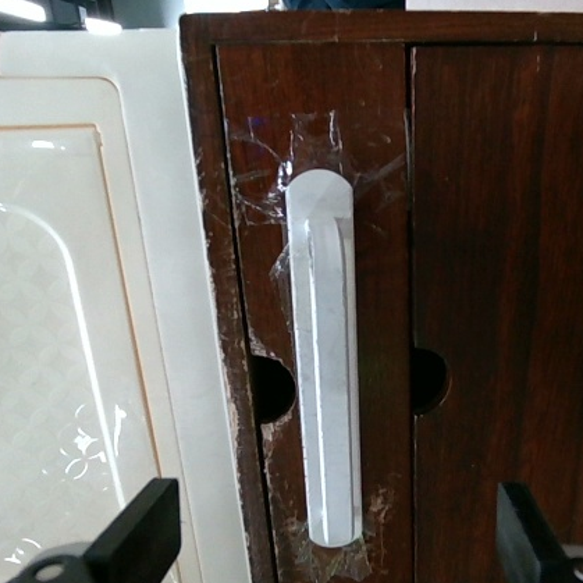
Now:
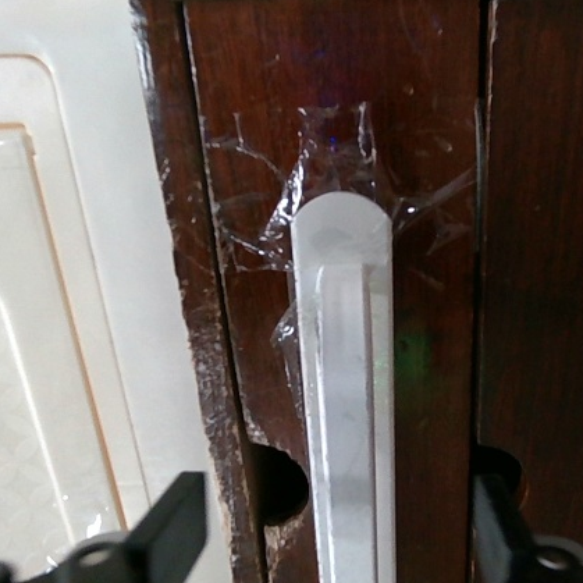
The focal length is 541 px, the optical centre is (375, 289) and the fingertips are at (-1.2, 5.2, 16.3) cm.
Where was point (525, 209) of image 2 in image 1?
[438, 180]
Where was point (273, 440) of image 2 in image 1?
[269, 352]
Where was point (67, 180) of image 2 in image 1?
[124, 163]
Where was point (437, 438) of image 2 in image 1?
[387, 345]
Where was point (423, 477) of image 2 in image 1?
[378, 376]
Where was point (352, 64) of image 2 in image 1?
[325, 86]
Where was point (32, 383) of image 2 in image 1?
[86, 317]
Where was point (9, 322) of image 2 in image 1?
[71, 270]
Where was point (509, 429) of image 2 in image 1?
[436, 335]
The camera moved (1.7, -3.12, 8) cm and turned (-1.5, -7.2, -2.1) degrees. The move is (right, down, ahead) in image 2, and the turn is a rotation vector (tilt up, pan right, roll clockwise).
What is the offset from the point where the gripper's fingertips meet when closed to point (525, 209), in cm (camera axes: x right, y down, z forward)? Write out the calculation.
In image 1: (438, 180)
Lens distortion: small
Corrected for the turn = (438, 180) rotated by (1.5, 7.2, 2.1) degrees = (513, 166)
Parallax in y = 166 - 209 = -43 px
Pixels from centre = 166 - 289 = -123 px
Depth = (focal length · move down - pixels from centre · move ahead) / parallax = (541 · (-3.12) - (-123) · 8) / (-43) = (-1687.92 - (-984)) / (-43) = -703.92 / (-43) = 16.4 cm
Right of the camera = (x - centre x) · depth / focal length = (525 - 375) · 16.4 / 541 = 4.5 cm
Down from the camera = (y - centre y) · depth / focal length = (209 - 289) · 16.4 / 541 = -2.4 cm
From the fingertips = (right, down, depth) - fingertips = (4.5, -2.4, 16.4) - (-1.2, 5.2, 16.3) = (5.7, -7.6, 0.1) cm
Is that point where the fingertips would close? no
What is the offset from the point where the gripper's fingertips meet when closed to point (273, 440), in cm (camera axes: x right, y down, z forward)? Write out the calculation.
In image 1: (269, 352)
Lens distortion: small
Corrected for the turn = (269, 352) rotated by (1.5, 7.2, 2.1) degrees = (337, 334)
Parallax in y = 334 - 440 = -106 px
Pixels from centre = 334 - 289 = 45 px
Depth = (focal length · move down - pixels from centre · move ahead) / parallax = (541 · (-3.12) - 45 · 8) / (-106) = (-1687.92 - 360) / (-106) = -2047.92 / (-106) = 19.3 cm
Right of the camera = (x - centre x) · depth / focal length = (273 - 375) · 19.3 / 541 = -3.6 cm
Down from the camera = (y - centre y) · depth / focal length = (440 - 289) · 19.3 / 541 = 5.4 cm
From the fingertips = (right, down, depth) - fingertips = (-3.6, 5.4, 19.3) - (-1.2, 5.2, 16.3) = (-2.4, 0.2, 3.0) cm
Is that point where the fingertips would close? no
